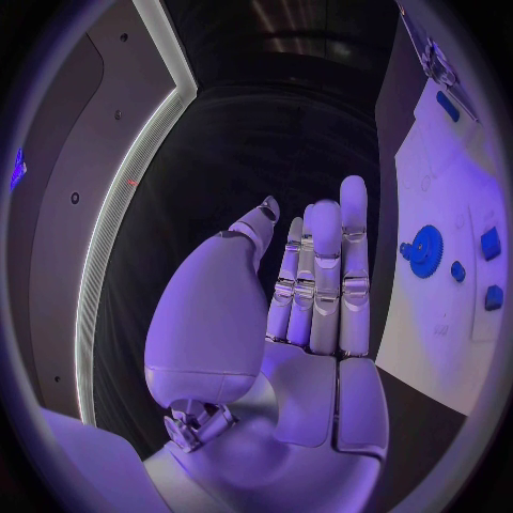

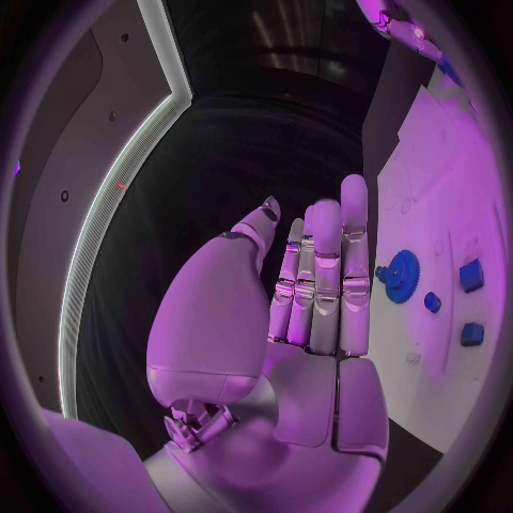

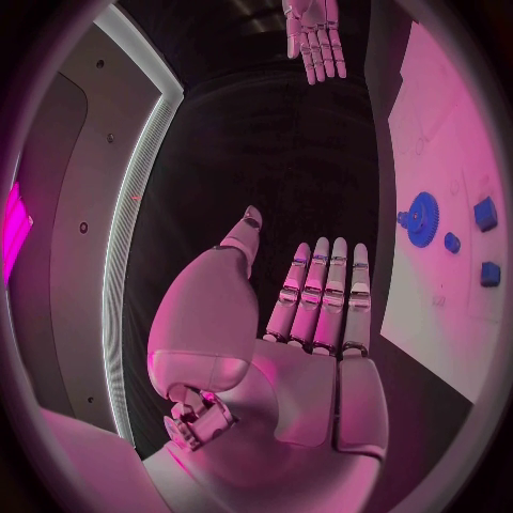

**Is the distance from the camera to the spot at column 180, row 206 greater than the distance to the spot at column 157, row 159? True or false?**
false

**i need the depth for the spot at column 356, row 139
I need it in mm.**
That's 523 millimetres.

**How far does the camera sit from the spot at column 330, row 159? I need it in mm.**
It's about 562 millimetres away.

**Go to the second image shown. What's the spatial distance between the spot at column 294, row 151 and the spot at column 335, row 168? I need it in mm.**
251 millimetres or so.

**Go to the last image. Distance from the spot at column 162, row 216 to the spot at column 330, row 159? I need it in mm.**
Around 1090 millimetres, point to point.

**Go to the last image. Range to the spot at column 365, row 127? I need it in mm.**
Roughly 508 millimetres.

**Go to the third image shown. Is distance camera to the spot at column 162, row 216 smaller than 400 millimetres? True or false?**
false

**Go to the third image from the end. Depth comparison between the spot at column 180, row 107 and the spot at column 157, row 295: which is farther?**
The spot at column 180, row 107 is further away.

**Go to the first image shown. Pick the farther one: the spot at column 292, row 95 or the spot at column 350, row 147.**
The more distant is the spot at column 292, row 95.

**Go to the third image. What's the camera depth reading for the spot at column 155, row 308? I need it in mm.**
Its depth is about 855 millimetres.

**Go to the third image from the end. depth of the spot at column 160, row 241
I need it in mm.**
About 777 millimetres from the camera.

